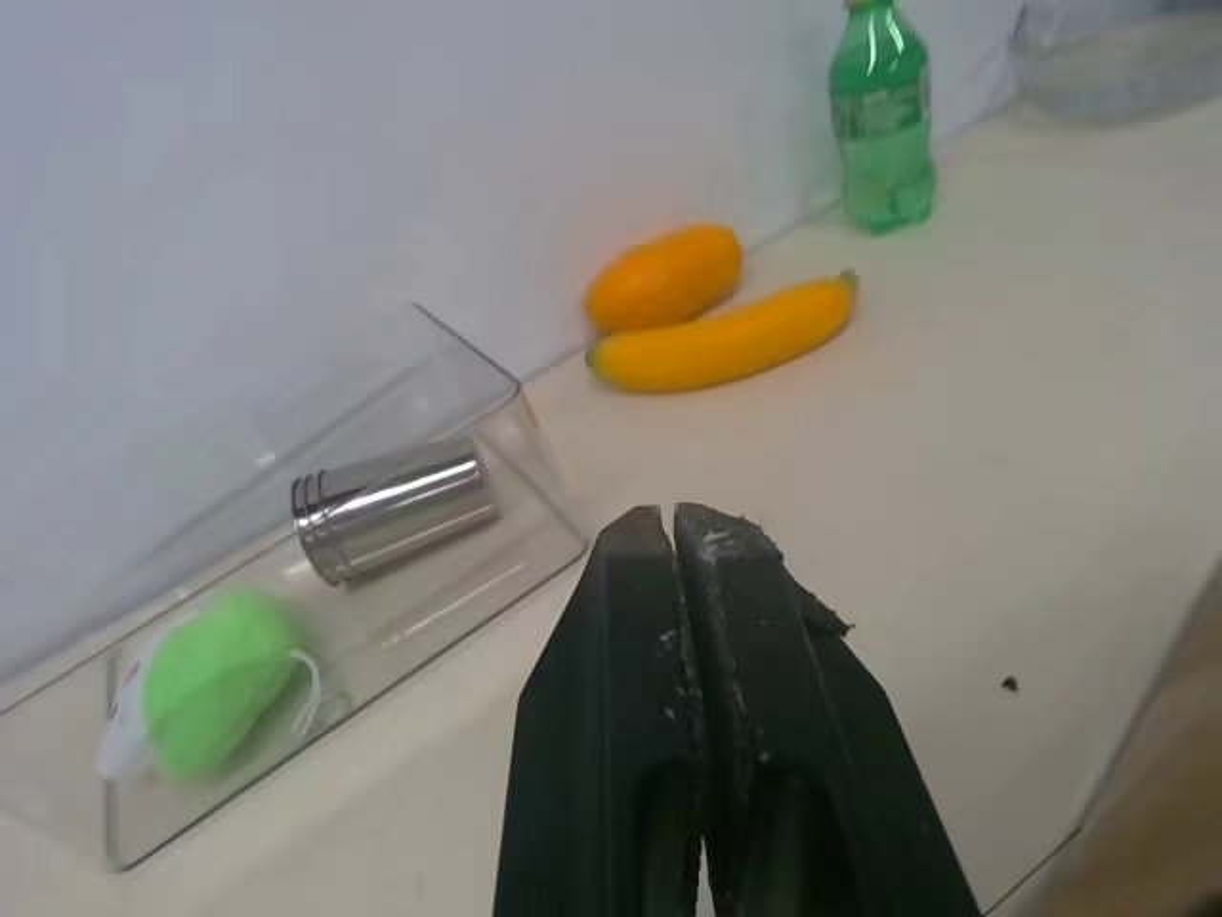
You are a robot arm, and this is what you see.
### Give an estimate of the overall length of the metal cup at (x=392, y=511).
0.10 m

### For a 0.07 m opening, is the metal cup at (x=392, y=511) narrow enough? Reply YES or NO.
YES

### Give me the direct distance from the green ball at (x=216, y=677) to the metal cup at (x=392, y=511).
0.11 m

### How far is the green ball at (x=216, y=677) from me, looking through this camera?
0.31 m

